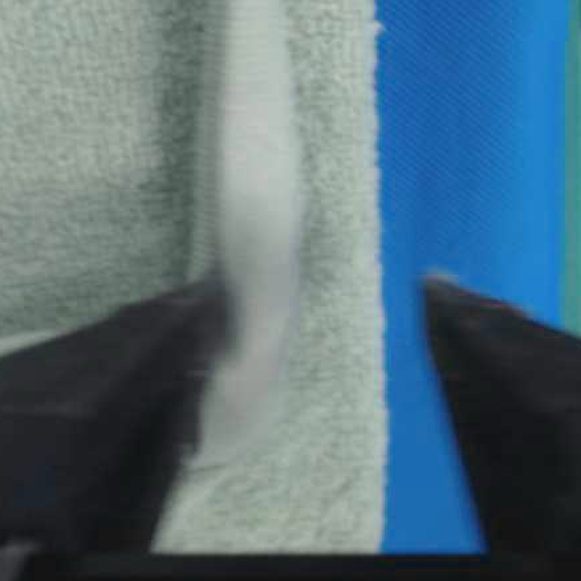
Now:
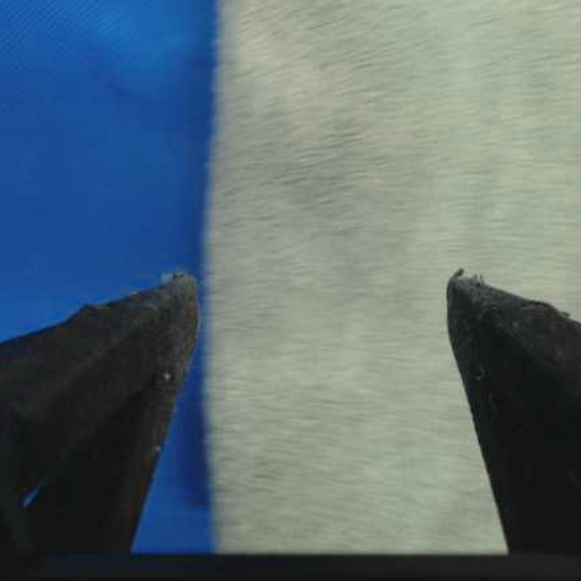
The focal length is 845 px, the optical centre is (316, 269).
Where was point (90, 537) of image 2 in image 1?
on the gripper
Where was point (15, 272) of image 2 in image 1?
out of view
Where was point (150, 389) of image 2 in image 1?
on the gripper
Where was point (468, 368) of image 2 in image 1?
on the gripper
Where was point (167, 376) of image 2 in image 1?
on the gripper
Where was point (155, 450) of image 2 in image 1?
on the gripper
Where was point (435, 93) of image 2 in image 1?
out of view
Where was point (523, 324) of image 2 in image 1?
on the gripper
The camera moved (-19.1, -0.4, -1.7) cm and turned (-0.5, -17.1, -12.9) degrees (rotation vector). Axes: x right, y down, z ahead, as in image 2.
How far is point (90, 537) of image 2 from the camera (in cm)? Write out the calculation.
Same point in image 1: it moves with the camera, so can't triangulate
Depth by eye ≈ 12.3 cm
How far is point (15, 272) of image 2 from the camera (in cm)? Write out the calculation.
Same point in image 1: out of view, so can't triangulate
Depth by eye ≈ 23.9 cm
